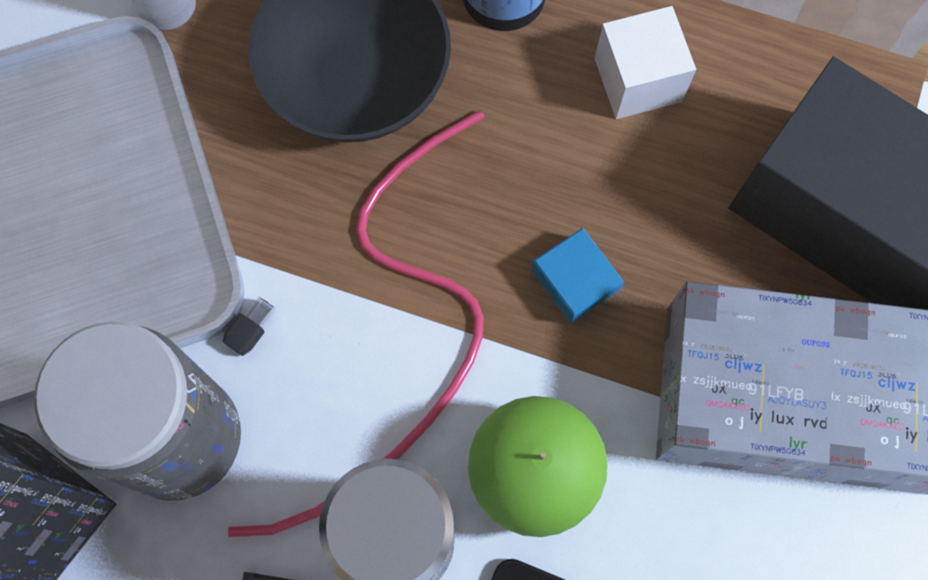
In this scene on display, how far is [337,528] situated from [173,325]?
0.697 ft

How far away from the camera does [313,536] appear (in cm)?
66.5

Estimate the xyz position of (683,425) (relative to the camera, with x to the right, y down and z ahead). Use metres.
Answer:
(0.121, 0.075, 0.621)

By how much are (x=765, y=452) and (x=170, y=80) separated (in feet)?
1.452

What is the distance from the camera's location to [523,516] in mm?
610

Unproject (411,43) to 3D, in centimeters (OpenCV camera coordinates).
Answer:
(-3.5, -16.2, 74.3)

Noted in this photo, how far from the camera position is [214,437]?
610 millimetres

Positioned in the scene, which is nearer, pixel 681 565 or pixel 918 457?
pixel 918 457

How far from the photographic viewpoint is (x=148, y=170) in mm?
725

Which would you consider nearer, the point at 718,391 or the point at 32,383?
the point at 718,391

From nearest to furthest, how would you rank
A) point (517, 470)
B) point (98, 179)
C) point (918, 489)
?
point (517, 470) → point (918, 489) → point (98, 179)

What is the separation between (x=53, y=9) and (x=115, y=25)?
5.2cm

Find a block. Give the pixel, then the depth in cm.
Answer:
[644,62], 70.0 cm

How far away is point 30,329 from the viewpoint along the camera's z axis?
2.282 feet

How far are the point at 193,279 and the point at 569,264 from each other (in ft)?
0.770

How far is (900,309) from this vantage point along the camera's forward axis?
0.640m

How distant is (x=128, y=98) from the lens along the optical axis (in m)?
0.739

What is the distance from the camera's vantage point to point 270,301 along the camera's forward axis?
705 mm
